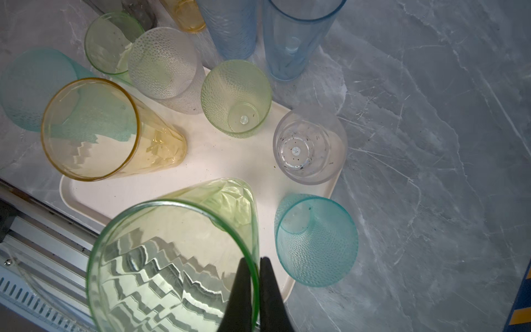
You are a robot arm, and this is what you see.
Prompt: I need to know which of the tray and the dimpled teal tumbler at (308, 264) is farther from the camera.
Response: the tray

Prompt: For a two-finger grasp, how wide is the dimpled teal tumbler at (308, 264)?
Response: 7.9 cm

